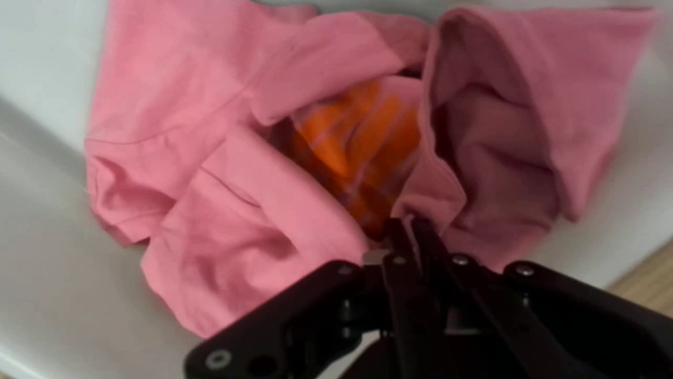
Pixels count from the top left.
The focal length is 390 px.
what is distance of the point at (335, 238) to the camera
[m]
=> 0.169 m
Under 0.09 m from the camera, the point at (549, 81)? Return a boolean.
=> False
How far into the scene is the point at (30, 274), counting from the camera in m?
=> 0.193 m
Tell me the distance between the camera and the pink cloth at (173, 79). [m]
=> 0.195 m
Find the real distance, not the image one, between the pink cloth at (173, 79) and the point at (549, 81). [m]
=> 0.172 m
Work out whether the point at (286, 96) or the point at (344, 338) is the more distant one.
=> The point at (286, 96)
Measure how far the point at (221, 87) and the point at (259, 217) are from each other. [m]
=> 0.068 m
